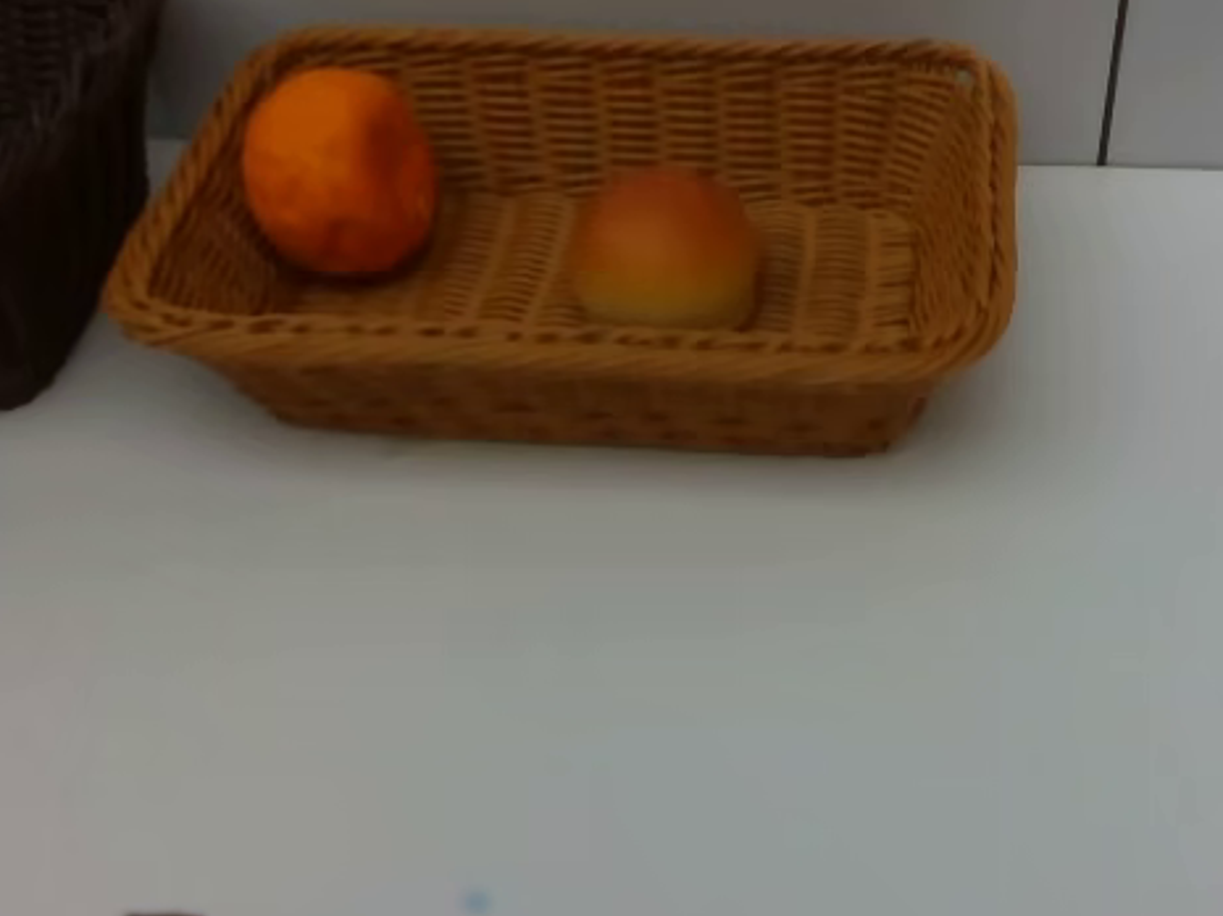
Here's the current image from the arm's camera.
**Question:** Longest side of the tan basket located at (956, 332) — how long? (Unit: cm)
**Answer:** 29.3 cm

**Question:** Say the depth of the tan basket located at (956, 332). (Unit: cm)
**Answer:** 48.7 cm

